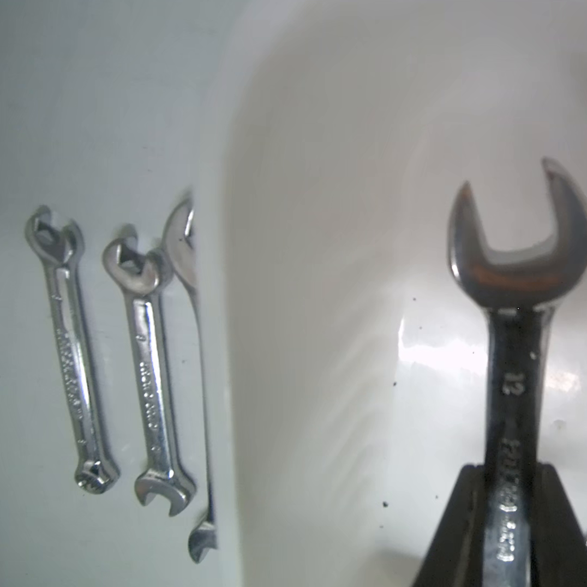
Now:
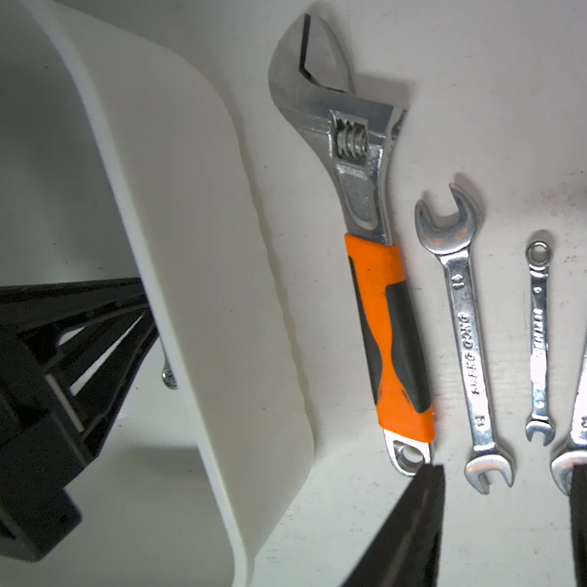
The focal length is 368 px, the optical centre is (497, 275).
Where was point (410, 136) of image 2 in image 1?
out of view
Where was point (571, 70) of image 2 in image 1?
out of view
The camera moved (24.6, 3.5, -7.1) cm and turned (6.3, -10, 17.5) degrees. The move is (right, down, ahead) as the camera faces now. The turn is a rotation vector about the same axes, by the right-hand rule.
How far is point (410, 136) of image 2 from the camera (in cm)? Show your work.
Same point in image 1: out of view, so can't triangulate
Depth by eye ≈ 16.0 cm
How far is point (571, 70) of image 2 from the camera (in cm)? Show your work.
Same point in image 1: out of view, so can't triangulate
Depth by eye ≈ 14.6 cm
